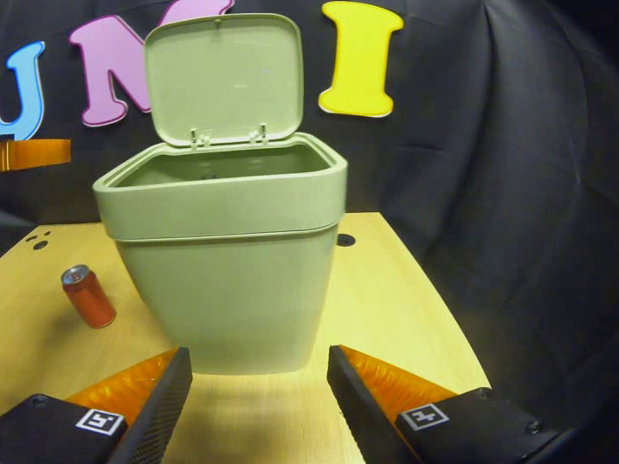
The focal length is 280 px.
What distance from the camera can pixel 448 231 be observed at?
72.9cm

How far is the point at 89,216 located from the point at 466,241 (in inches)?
41.88

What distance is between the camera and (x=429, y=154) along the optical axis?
612mm

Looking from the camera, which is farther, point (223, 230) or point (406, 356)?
point (406, 356)

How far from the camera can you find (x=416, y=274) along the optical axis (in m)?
0.526

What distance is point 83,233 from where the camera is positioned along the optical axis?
60.9cm

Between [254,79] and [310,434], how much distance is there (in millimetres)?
484

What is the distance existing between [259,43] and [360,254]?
0.470 metres

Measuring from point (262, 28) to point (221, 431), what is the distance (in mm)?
546

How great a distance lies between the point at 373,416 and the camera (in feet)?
0.257

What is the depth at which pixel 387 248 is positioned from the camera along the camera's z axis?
0.604m

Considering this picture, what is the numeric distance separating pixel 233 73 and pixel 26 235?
0.938 meters

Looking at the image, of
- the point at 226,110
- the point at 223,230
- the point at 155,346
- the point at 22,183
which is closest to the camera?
the point at 223,230

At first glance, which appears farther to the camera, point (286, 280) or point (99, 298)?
point (99, 298)

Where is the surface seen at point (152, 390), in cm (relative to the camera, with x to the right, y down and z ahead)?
(-6.0, 7.5, 8.3)

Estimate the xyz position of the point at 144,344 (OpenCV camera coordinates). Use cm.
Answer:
(-24.2, 19.8, 33.3)

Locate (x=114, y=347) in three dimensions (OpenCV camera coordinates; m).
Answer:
(-0.291, 0.207, 0.315)

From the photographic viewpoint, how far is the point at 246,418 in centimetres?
25.1

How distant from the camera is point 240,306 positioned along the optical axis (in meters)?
0.233

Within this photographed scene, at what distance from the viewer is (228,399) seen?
0.273m

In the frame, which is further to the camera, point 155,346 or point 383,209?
point 383,209

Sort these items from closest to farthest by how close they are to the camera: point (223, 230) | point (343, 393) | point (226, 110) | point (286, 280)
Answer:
point (343, 393)
point (223, 230)
point (286, 280)
point (226, 110)

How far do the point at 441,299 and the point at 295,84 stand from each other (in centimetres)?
45.5
